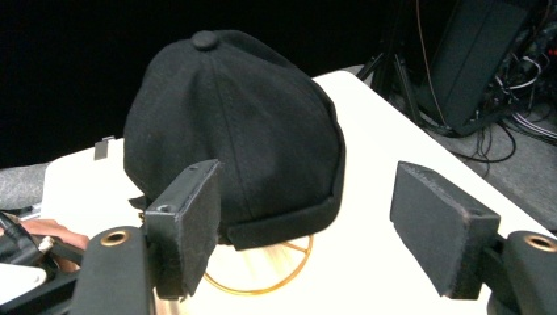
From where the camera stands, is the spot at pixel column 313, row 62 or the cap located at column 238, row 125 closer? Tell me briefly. The cap located at column 238, row 125 is in front.
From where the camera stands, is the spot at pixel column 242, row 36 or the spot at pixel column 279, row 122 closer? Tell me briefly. The spot at pixel column 279, row 122 is in front.
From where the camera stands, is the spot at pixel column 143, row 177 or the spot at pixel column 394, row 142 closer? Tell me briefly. The spot at pixel column 143, row 177 is in front.
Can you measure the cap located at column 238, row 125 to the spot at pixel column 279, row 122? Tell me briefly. Close to 1.0 inches.
